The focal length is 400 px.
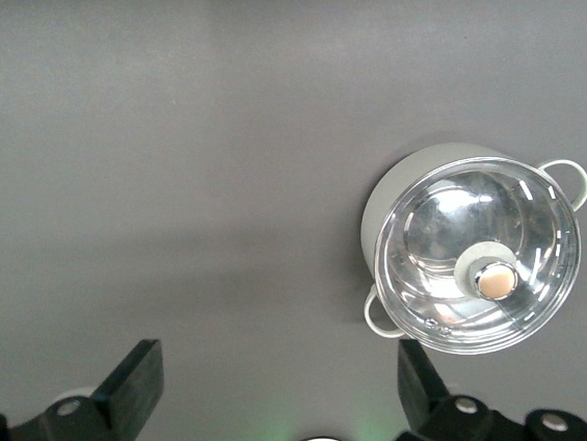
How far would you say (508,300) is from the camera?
1.629 ft

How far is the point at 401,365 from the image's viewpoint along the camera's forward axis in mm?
144

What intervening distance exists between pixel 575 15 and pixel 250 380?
70.3 centimetres

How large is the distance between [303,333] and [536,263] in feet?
1.140

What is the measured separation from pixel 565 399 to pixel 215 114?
0.719 metres

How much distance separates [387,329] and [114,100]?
0.524m

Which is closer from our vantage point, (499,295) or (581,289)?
(499,295)

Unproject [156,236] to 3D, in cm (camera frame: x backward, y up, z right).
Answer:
(-60.6, -2.4, -20.5)

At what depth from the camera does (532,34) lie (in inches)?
20.14

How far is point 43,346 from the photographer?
0.665 meters

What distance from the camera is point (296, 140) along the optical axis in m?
0.561

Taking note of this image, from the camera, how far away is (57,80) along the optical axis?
54.9 centimetres

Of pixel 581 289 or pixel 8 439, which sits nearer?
pixel 8 439

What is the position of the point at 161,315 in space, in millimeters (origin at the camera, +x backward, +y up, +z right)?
(-642, -151, -209)

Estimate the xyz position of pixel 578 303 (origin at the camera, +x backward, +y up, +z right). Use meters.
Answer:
(-0.611, -0.128, 0.439)

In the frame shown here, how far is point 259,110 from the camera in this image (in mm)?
551

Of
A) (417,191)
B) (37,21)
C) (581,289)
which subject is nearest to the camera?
(417,191)

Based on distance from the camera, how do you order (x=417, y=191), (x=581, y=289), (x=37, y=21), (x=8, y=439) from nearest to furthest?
(x=8, y=439) → (x=417, y=191) → (x=37, y=21) → (x=581, y=289)

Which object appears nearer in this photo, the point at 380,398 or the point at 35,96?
the point at 35,96

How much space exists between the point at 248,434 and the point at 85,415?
26.54 inches

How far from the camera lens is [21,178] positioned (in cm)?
58.8

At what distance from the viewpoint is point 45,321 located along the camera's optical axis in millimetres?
652

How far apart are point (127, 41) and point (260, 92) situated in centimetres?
18.9
